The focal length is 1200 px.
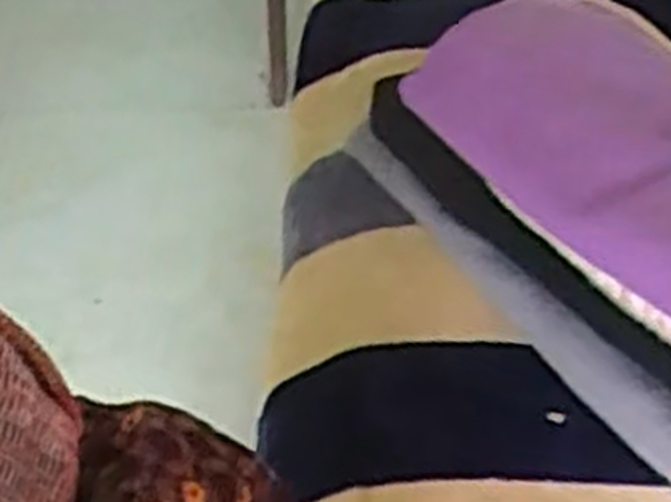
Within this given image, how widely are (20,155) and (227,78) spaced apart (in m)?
0.361

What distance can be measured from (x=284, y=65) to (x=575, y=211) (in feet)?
2.971

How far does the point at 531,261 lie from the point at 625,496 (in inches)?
7.03

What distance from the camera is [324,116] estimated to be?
1156 millimetres

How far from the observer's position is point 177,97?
5.558ft

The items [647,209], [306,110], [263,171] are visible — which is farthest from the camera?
[263,171]

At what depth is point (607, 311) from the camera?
2.751 feet

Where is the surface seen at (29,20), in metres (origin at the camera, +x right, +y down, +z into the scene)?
(-0.448, -0.339, 1.776)

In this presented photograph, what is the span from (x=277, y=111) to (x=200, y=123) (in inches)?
4.66

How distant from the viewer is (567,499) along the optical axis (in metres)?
0.836

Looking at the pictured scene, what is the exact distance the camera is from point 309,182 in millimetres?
1047

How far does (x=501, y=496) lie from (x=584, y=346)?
0.124m

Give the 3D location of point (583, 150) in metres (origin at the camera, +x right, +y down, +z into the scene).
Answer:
(0.179, -0.073, 0.861)

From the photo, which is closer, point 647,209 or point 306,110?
point 647,209

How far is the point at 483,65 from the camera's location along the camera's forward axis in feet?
3.156

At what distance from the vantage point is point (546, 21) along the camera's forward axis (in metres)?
0.943

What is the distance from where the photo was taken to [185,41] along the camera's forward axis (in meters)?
1.675

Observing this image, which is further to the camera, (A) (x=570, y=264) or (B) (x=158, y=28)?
(B) (x=158, y=28)

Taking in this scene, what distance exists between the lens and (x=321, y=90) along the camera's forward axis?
1.139 metres

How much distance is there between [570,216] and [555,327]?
0.314 feet

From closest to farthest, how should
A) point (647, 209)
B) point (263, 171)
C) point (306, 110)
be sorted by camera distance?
point (647, 209)
point (306, 110)
point (263, 171)

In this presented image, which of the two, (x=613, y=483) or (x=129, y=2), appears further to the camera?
(x=129, y=2)

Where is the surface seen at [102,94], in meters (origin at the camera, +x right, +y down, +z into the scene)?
(-0.335, -0.226, 1.739)
